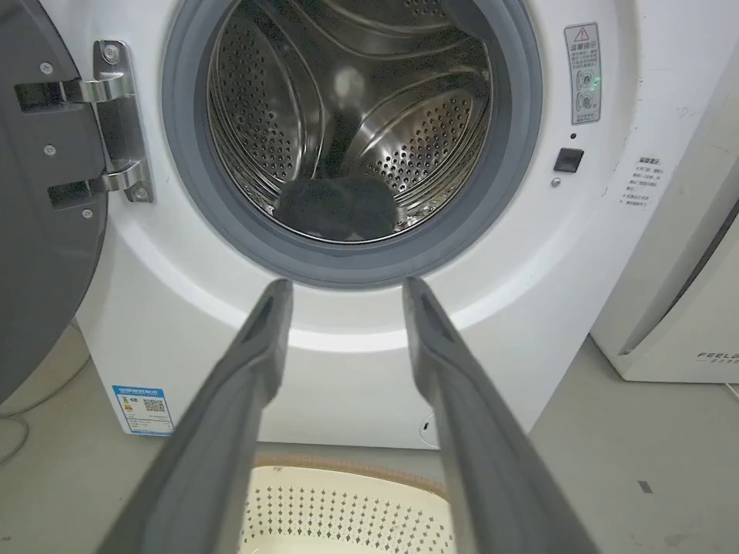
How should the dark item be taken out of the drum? Grip it gently and pull straight out.
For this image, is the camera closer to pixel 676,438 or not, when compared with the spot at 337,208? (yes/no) no
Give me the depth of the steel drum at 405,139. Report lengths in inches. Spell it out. twenty-seven inches
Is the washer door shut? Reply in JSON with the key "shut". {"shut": false}
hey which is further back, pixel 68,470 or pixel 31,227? pixel 68,470
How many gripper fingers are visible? Two fingers.
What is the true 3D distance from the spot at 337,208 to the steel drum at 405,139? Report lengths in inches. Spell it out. nine inches
